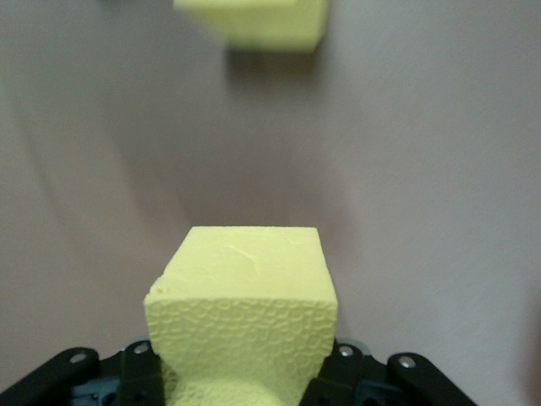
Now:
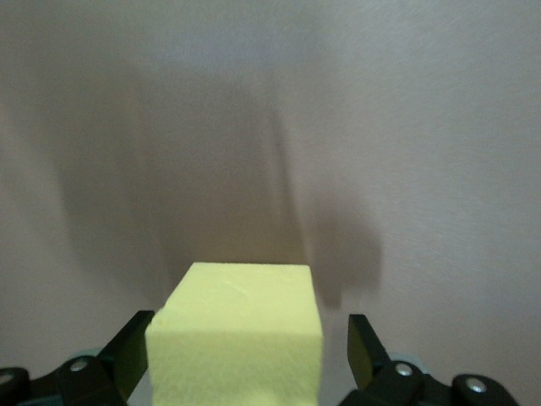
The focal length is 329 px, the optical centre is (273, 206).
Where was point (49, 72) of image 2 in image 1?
out of view
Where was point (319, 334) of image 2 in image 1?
moved
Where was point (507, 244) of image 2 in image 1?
out of view
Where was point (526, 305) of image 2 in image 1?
out of view
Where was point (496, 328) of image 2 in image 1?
out of view
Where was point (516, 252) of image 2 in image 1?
out of view
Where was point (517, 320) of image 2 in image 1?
out of view
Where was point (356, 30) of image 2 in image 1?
[116, 339]
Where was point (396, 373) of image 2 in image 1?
on the gripper
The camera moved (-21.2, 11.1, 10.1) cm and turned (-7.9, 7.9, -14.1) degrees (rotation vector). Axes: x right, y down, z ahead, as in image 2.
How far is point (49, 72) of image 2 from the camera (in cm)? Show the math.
Same point in image 1: out of view, so can't triangulate
Estimated depth ≈ 16.7 cm
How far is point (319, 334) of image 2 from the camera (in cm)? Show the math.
Same point in image 1: it moved, so can't triangulate
Estimated depth ≈ 10.4 cm
